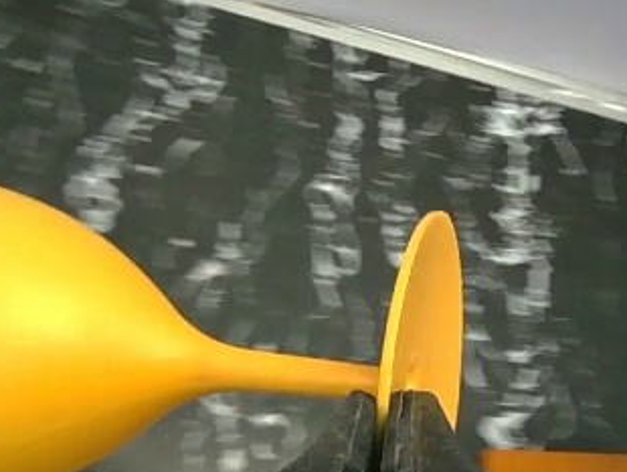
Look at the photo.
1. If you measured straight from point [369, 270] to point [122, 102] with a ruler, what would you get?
I'd say 207 millimeters.
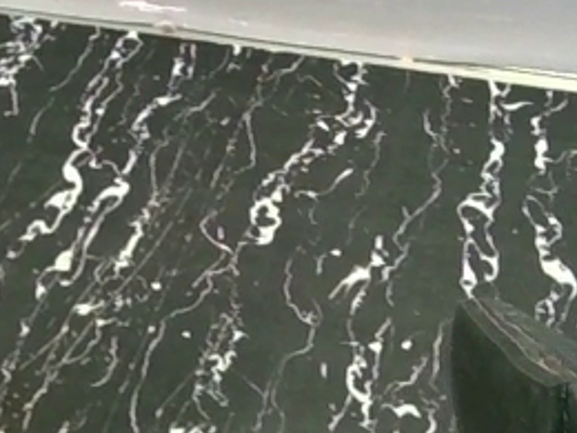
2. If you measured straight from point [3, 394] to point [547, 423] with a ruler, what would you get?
I'd say 561 millimeters.
